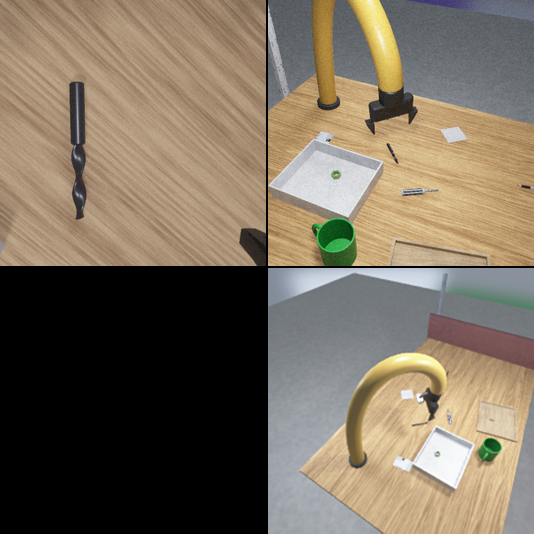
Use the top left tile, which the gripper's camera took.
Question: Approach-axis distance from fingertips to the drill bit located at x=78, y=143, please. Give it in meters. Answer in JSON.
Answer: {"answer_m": 0.12}

